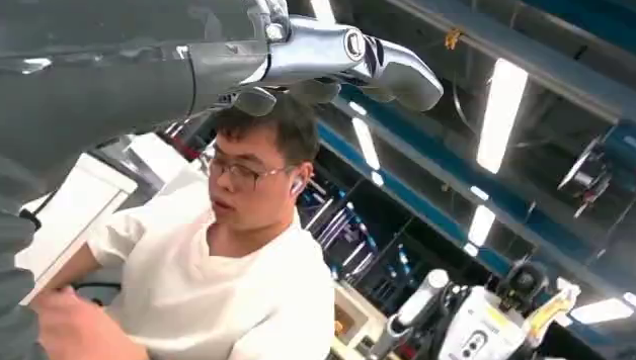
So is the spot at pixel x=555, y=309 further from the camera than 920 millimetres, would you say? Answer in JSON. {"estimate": true}
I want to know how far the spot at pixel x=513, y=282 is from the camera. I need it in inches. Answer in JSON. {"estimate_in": 75}
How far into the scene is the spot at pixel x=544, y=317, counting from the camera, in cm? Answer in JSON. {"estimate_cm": 176}
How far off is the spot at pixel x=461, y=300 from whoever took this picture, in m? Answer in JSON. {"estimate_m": 1.88}
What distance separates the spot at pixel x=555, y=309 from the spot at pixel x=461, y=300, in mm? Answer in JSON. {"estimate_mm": 370}
